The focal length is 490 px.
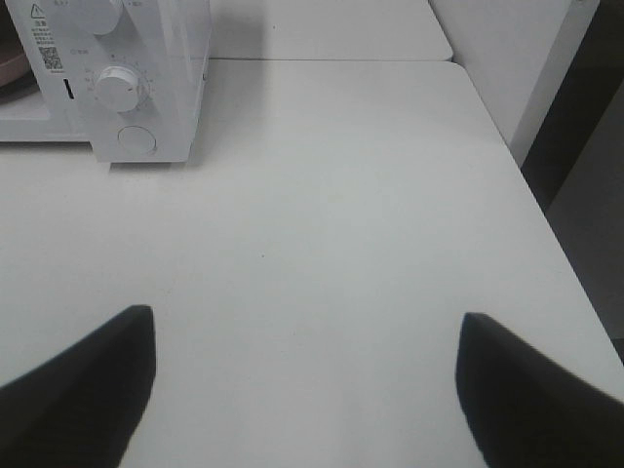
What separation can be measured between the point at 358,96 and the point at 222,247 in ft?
0.99

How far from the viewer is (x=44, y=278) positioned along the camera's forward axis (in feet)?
1.39

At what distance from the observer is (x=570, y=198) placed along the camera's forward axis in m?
1.25

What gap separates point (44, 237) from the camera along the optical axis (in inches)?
17.96

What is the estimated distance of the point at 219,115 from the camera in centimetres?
60.2

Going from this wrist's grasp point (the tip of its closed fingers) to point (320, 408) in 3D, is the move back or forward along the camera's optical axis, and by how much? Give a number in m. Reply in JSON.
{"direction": "forward", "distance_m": 0.234}

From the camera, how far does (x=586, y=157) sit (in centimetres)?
119.5

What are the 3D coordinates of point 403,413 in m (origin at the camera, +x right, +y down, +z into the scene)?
(0.065, 0.143, 0.354)

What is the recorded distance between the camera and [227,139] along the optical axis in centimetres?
56.9

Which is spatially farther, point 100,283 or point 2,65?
point 2,65

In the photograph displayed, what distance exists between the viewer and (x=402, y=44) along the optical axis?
2.451ft

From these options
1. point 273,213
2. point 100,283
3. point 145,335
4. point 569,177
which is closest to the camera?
point 145,335

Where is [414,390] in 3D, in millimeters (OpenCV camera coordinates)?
(76, 131, 367)

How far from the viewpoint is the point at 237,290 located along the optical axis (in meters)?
0.42

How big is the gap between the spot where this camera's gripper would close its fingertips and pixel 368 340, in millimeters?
285

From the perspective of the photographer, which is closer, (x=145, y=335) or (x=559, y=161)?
(x=145, y=335)

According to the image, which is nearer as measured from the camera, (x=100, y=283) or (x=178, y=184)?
(x=100, y=283)

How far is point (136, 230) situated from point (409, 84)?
41.1cm

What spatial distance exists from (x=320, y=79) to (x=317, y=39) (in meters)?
0.11

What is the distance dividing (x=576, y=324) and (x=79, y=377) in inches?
16.79

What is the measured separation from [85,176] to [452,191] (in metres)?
0.39

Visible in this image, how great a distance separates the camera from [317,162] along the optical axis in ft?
1.79

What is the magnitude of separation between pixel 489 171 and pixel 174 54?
1.161 ft

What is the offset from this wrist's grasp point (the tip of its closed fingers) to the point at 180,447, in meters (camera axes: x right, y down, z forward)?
(-0.090, 0.126, 0.214)

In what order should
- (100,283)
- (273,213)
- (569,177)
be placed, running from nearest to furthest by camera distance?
1. (100,283)
2. (273,213)
3. (569,177)

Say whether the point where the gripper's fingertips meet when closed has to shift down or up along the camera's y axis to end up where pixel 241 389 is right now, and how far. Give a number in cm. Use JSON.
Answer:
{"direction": "down", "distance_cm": 9.7}

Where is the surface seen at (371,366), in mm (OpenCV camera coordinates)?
(46, 116, 379)
